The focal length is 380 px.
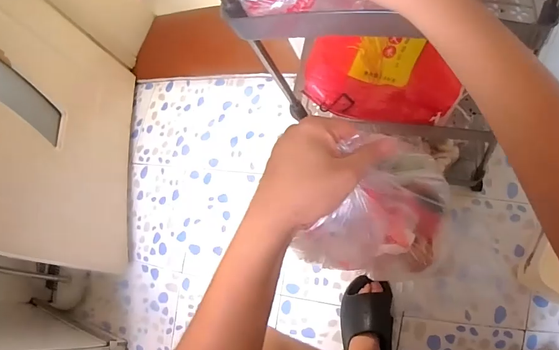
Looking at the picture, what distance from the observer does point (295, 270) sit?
91.0 cm

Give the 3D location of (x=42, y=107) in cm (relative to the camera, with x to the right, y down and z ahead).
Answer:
(-64.6, -19.1, 88.1)

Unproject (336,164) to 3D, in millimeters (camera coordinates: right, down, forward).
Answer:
(47, -9, 313)

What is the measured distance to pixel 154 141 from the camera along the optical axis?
1.203 m

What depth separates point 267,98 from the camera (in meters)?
1.105

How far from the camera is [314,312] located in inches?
34.37

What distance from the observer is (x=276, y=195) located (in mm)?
304

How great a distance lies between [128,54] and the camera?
50.40 inches

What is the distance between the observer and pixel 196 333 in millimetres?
299

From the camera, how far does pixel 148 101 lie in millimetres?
1261

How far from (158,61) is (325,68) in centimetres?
86.7

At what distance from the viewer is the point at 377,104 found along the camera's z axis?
0.617 metres

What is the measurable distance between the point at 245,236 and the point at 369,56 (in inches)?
18.63

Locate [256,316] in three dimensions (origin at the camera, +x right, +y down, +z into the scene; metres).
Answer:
(-0.022, 0.116, 0.304)
